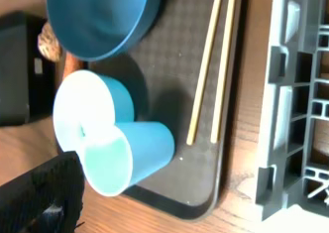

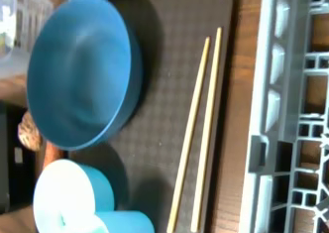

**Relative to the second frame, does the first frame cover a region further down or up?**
Down.

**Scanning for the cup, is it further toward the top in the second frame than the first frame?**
No.

